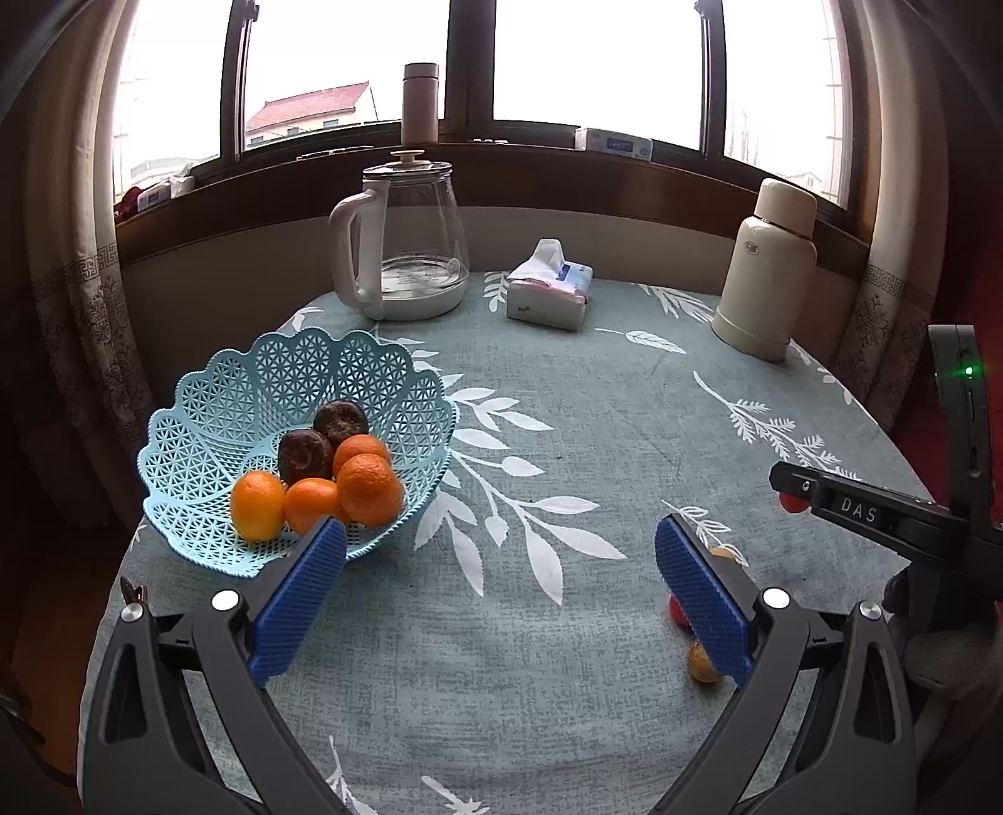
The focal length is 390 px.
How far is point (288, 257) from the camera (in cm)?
60.9
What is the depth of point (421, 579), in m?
0.197
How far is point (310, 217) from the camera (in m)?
0.573
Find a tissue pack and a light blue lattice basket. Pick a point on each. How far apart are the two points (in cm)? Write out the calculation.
Tissue pack: at (548, 289), depth ≈ 43.0 cm
Light blue lattice basket: at (227, 420), depth ≈ 24.8 cm
Difference in the image plane ≈ 30.7 cm
Depth difference = 43.0 - 24.8 = 18.2 cm
Distance = √(difference in the image plane² + depth difference²) = √(30.7² + 18.2²) = 35.7 cm
